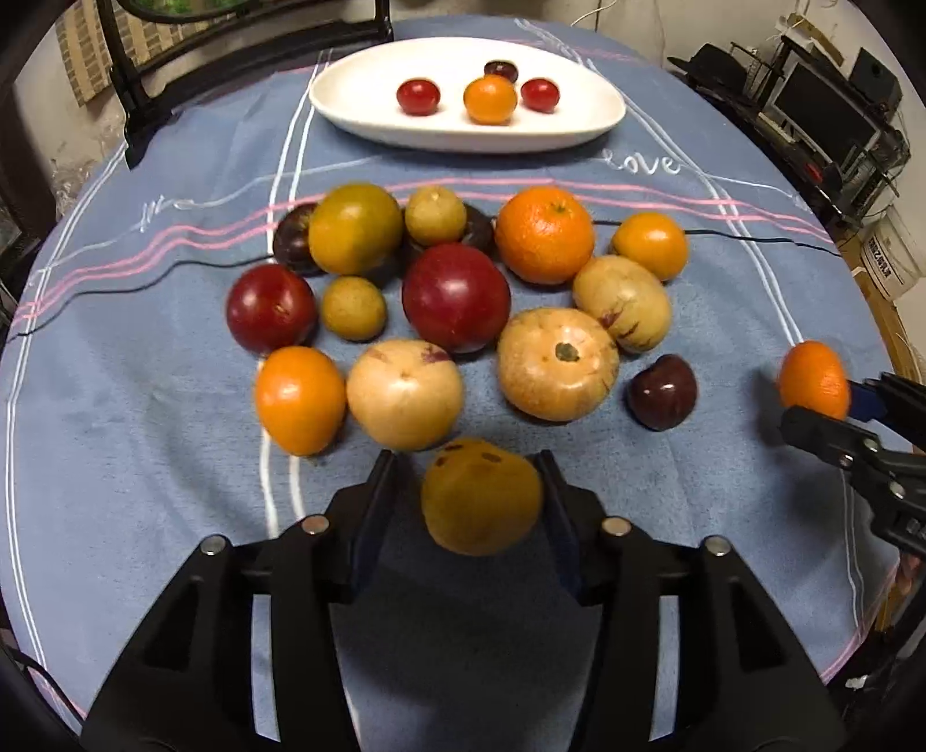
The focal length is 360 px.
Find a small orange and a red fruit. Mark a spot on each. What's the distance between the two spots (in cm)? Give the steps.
Small orange: at (300, 398), depth ≈ 10.8 cm
Red fruit: at (455, 293), depth ≈ 11.9 cm
Gap in the image plane ≈ 6.2 cm
Depth gap = 11.9 - 10.8 = 1.1 cm
Straight-line distance = √(gap in the image plane² + depth gap²) = √(6.2² + 1.1²) = 6.3 cm
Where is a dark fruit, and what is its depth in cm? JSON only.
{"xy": [660, 393], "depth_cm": 12.3}
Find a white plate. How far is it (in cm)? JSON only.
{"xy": [355, 92], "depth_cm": 22.9}
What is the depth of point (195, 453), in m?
0.118
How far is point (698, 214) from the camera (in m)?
0.194
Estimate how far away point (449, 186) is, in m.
0.188
